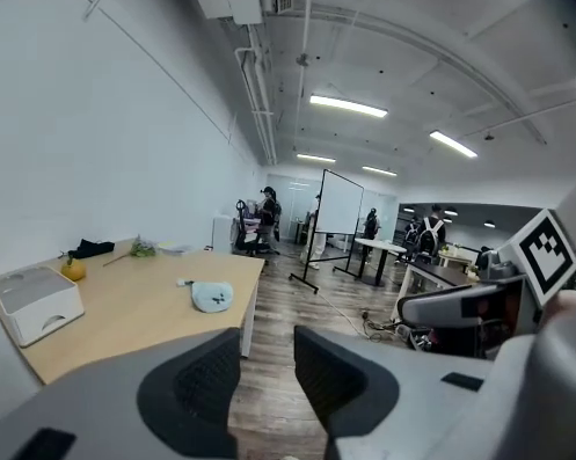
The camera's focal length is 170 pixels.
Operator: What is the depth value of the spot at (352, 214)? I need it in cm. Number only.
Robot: 304.8
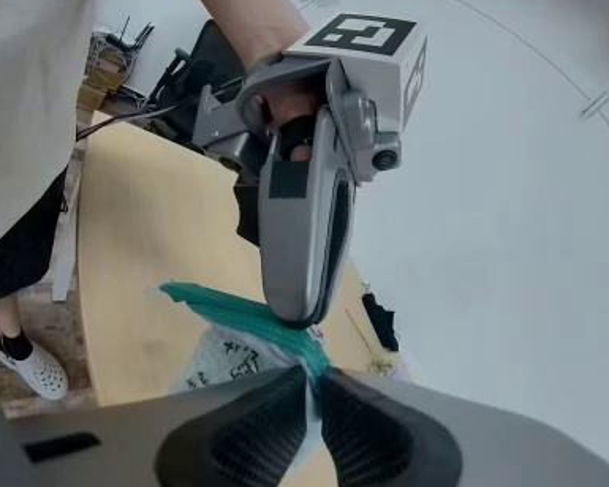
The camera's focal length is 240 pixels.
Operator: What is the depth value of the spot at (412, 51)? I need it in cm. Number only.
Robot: 10.2
